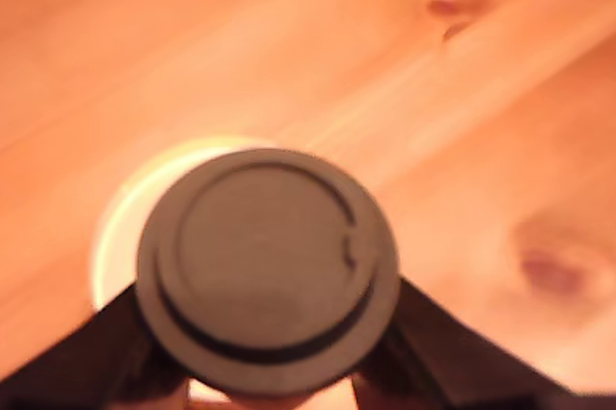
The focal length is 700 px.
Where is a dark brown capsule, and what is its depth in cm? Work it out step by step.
Pixel: (266, 262)
Opposite edges: (174, 180), (357, 362)
Apparent size = sqrt((357 - 174)**2 + (362 - 180)**2) = 258 px
Real size ~ 3.3 cm
Depth = focal length * real size / apparent size = 700 * 3.3 / 258 = 9.0 cm
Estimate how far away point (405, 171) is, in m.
0.318
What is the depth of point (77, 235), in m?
0.320
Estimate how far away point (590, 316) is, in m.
0.273
